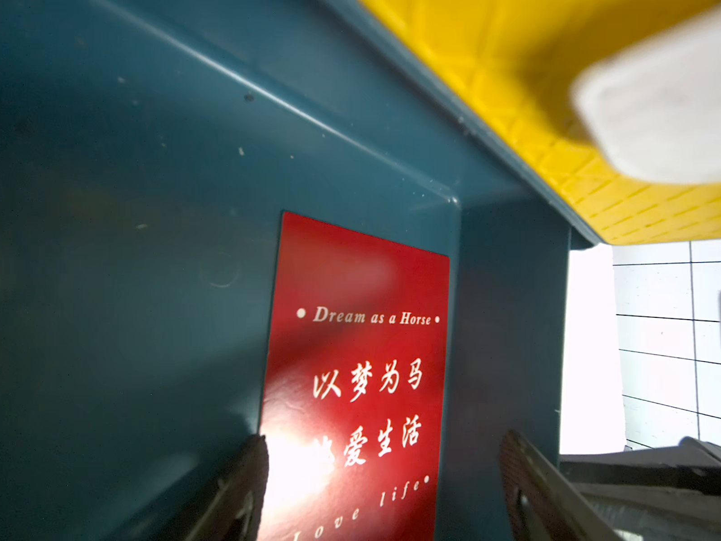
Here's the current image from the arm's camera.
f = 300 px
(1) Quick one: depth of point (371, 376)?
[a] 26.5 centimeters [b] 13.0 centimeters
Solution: b
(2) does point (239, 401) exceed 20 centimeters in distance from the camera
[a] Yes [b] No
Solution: b
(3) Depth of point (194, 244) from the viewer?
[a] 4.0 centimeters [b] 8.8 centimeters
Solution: b
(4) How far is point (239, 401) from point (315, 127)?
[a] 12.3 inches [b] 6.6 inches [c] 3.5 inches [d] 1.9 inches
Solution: c
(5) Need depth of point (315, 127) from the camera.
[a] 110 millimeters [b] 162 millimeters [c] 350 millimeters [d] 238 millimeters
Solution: a
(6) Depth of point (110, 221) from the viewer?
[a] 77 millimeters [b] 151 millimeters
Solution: a
